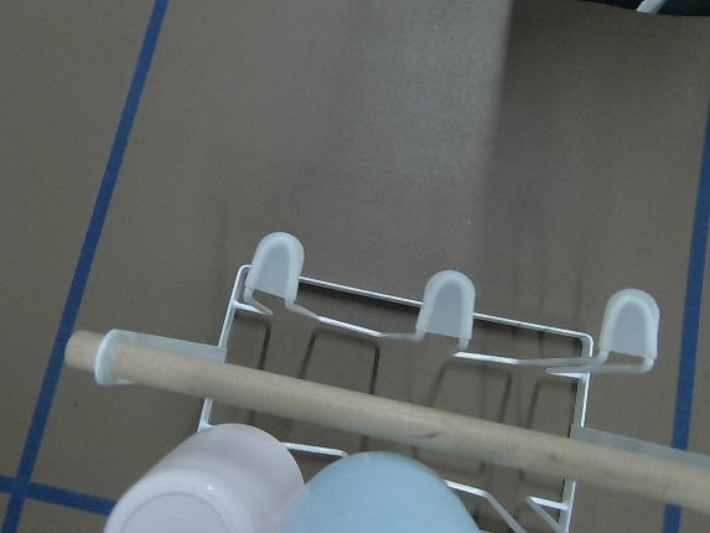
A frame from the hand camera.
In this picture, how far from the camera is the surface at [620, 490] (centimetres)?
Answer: 19.0 cm
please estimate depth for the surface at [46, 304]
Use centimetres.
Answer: 38.2 cm
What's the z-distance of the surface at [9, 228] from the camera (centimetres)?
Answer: 39.3 cm
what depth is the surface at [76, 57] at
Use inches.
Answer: 16.4 in
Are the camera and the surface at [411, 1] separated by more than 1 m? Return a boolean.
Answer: False
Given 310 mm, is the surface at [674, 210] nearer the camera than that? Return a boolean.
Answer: False
